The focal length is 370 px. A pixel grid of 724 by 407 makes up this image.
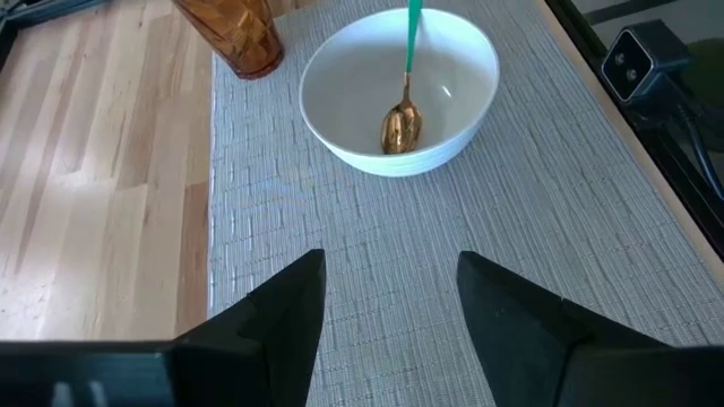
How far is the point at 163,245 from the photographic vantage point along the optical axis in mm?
342

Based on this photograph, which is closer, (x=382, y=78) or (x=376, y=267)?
(x=376, y=267)

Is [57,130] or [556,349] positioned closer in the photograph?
[556,349]

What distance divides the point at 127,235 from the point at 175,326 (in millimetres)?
117

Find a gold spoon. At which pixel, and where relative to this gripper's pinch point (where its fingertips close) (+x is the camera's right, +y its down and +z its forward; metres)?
(401, 124), offset (0.021, -0.089, 0.204)

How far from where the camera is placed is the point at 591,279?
254 mm

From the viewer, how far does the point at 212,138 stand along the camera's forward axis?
15.34 inches

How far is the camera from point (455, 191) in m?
0.30

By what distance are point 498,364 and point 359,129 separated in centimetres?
29.5

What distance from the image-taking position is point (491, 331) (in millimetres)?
85

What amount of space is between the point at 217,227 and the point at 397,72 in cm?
22.0

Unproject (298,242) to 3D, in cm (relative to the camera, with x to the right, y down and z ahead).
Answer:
(-5.7, 3.0, 31.4)

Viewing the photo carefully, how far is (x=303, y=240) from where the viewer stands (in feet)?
1.03

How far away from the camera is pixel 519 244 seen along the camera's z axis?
0.28 metres

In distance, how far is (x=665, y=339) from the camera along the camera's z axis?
230 mm

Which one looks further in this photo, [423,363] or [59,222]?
[59,222]

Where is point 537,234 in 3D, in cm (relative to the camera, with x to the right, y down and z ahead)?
(13.0, 2.1, 27.5)

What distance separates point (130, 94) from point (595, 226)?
0.52 metres
